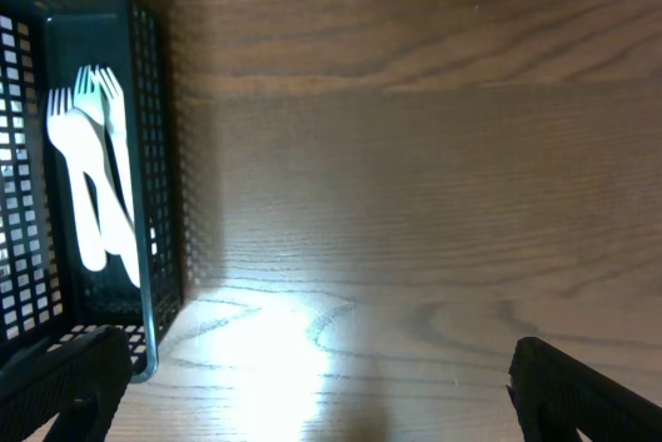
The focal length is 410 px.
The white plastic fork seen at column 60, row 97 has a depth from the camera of 335 mm.
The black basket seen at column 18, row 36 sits 311 mm from the camera.
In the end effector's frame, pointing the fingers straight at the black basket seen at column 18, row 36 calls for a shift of 232 mm to the left and 67 mm up.
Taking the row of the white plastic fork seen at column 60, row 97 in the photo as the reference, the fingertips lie below it.
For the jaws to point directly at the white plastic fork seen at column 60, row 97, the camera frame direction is up.
